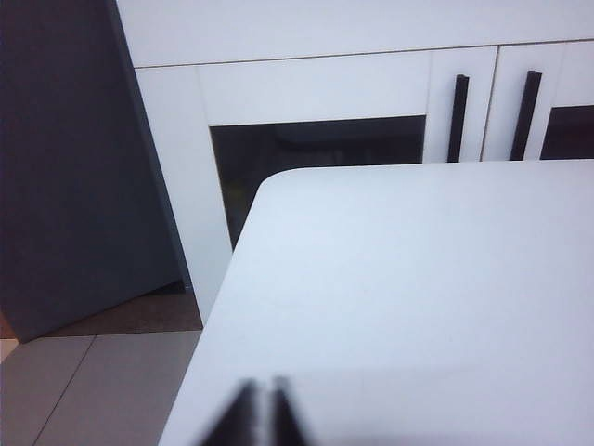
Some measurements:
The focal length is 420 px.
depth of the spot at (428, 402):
22.3 centimetres
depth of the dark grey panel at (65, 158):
114.7 centimetres
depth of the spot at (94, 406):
115.1 centimetres
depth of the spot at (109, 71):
111.5 centimetres
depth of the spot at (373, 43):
45.6 centimetres
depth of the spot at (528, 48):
45.2 centimetres
